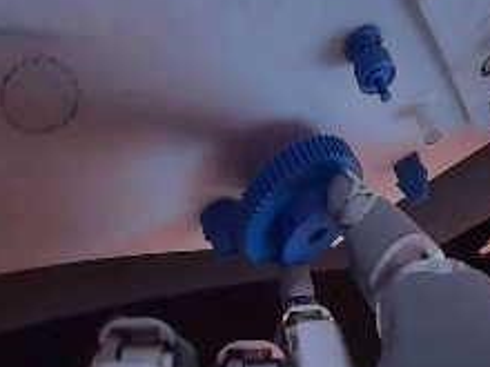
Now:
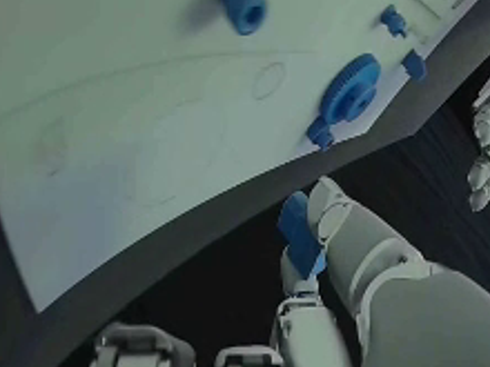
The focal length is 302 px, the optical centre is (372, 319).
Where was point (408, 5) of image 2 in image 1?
[414, 45]
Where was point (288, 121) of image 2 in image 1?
[147, 191]
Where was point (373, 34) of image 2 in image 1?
[330, 78]
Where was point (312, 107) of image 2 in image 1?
[203, 182]
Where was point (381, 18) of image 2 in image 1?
[349, 46]
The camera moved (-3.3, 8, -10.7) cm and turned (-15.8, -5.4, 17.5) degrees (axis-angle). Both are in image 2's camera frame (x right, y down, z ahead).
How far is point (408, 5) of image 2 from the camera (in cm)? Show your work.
Match in image 1: (414, 45)
Lens distortion: too large to triangulate
Estimated depth ≈ 17.9 cm
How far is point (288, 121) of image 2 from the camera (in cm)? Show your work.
Match in image 1: (147, 191)
Lens distortion: too large to triangulate
Estimated depth ≈ 20.4 cm
